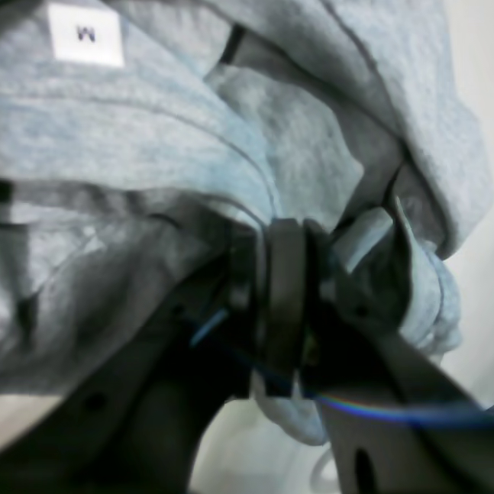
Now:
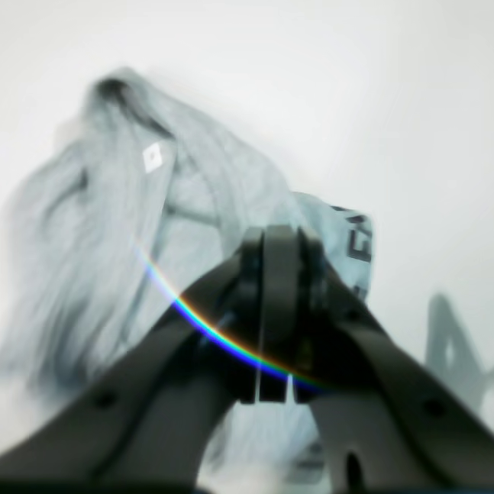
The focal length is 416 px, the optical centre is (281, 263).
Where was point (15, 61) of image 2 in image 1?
out of view
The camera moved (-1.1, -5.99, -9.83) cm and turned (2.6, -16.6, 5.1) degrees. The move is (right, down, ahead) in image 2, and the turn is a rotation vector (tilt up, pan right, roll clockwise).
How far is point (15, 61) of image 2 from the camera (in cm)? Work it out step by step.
In image 1: out of view, so can't triangulate
Depth: about 19.8 cm
